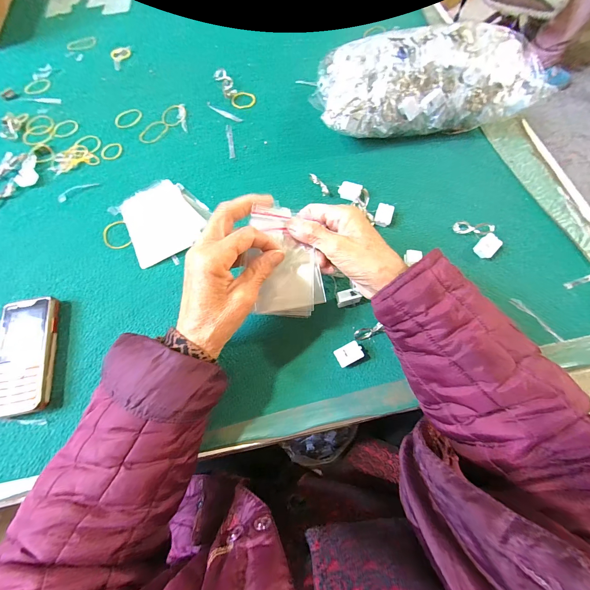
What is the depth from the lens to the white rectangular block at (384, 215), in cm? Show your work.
Opposite edges: (387, 203), (381, 227)
True size across the line of sight ≈ 3.1 cm
Size in the image = √((387 − 381)² + (227 − 203)²) = 25 px
Focal length ≈ 270 px
Distance from the camera = focal length × true size / size in the image = 270 × 3.1 / 25 = 33.5 cm
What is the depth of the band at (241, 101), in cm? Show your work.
Opposite edges: (230, 100), (256, 100)
True size across the line of sight ≈ 4.3 cm
Size in the image = 256 − 230 = 26 px
Distance from the camera = focal length × true size / size in the image = 270 × 4.3 / 26 = 44.7 cm
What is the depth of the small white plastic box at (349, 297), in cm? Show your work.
Opposite edges: (336, 301), (362, 295)
True size across the line of sight ≈ 3.1 cm
Size in the image = √((362 − 336)² + (301 − 295)²) = 27 px
Distance from the camera = focal length × true size / size in the image = 270 × 3.1 / 27 = 31.0 cm
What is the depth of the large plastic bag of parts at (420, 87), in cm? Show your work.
Opposite edges: (311, 96), (552, 72)
True size across the line of sight ≈ 34.1 cm
Size in the image = √((552 − 311)² + (96 − 72)²) = 242 px
Distance from the camera = focal length × true size / size in the image = 270 × 34.1 / 242 = 38.0 cm
